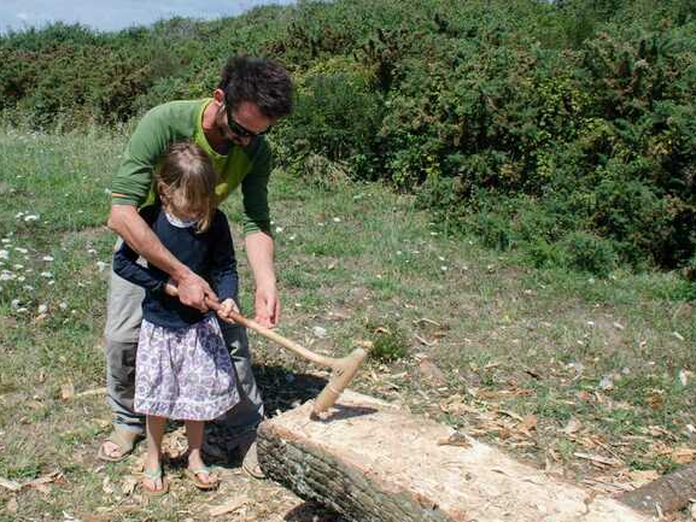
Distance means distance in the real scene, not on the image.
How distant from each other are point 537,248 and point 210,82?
5398mm

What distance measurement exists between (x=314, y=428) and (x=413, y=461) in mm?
422

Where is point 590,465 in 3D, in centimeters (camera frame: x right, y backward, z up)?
(118, -374, -100)

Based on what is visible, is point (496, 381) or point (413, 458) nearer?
point (413, 458)

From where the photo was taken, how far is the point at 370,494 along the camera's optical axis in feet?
8.78

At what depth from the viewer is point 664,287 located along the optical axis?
588 cm

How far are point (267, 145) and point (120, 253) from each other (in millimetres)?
820

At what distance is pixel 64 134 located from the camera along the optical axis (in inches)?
414

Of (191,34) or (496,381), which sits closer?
(496,381)

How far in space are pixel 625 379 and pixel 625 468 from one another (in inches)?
34.3

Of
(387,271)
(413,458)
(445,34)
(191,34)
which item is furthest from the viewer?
(191,34)

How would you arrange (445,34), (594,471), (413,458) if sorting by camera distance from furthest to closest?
(445,34), (594,471), (413,458)

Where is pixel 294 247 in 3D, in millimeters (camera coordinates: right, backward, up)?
(-437, -6297, 109)

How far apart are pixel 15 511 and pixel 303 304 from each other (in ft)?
8.06

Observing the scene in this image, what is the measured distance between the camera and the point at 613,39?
7.08 m

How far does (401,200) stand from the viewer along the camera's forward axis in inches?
295

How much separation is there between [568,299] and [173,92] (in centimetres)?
683

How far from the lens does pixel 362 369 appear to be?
4.49m

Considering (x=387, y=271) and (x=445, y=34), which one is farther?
(x=445, y=34)

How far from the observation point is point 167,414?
316cm

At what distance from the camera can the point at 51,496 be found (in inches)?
128

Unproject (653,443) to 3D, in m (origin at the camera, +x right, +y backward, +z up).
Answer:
(1.56, -3.95, -0.93)

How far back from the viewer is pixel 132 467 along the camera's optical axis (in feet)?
11.4
